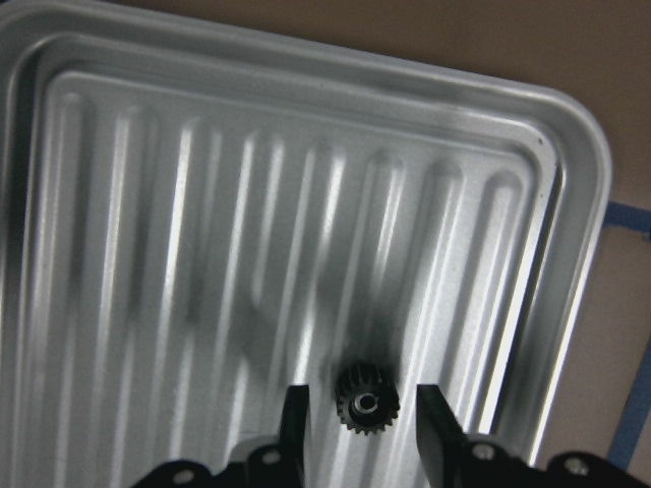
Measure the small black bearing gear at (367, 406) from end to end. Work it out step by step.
Real span ≈ 2.2 cm
Edge pixels: (363, 363), (370, 432)
Span in pixels = sqrt((370 - 363)^2 + (432 - 363)^2) = 69 px
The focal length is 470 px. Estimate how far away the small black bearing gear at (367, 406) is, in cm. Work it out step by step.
Depth = focal length * real span / span in pixels = 470 * 2.2 / 69 = 15.0 cm
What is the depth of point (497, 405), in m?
0.171
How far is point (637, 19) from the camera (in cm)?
15.1
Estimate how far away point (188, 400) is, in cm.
16.6
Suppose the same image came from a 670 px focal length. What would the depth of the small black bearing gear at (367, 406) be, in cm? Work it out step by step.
Depth = focal length * real span / span in pixels = 670 * 2.2 / 69 = 21.4 cm
